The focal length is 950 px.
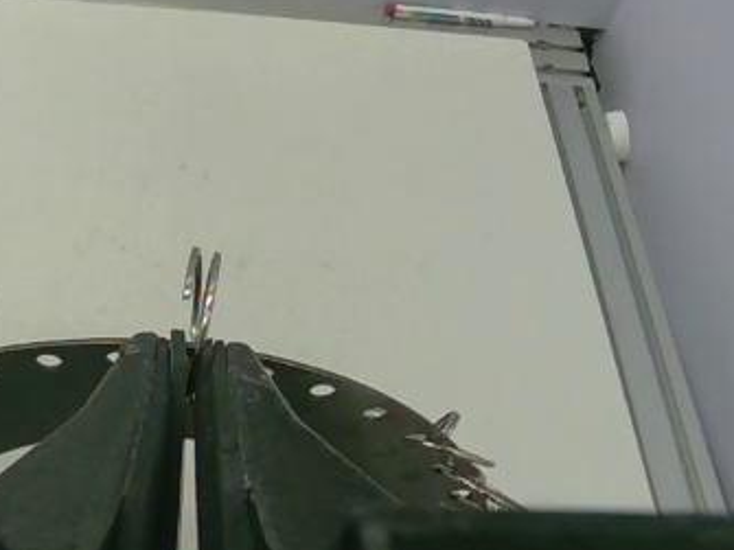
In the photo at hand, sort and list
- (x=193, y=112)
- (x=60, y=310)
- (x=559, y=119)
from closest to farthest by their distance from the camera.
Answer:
(x=60, y=310), (x=193, y=112), (x=559, y=119)

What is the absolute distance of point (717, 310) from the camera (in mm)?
668

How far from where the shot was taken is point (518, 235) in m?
0.673

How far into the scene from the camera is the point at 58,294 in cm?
56.0

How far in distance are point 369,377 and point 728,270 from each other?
253mm

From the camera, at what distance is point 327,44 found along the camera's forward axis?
0.746 meters

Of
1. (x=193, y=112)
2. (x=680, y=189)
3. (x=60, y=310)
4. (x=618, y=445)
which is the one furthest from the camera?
(x=680, y=189)

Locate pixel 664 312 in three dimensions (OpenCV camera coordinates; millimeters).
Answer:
(207, 25, 722)

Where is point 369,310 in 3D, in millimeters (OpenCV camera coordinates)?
(-1, 21, 608)

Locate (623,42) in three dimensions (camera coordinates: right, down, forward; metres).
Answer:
(0.205, -0.190, 0.811)

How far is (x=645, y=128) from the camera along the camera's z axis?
2.532 feet

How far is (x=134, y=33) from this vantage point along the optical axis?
70.9 cm

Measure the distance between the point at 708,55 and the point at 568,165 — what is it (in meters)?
0.119

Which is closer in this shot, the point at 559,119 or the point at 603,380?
the point at 603,380

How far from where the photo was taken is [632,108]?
79.3 centimetres

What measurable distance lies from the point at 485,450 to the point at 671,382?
0.149 m

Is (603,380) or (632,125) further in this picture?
(632,125)

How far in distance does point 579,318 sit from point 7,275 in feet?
1.192

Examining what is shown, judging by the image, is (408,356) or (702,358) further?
(702,358)

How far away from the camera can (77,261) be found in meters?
0.576

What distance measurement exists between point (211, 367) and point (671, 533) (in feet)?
0.310

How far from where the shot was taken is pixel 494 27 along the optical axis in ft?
2.679

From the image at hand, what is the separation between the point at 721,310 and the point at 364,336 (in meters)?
0.241
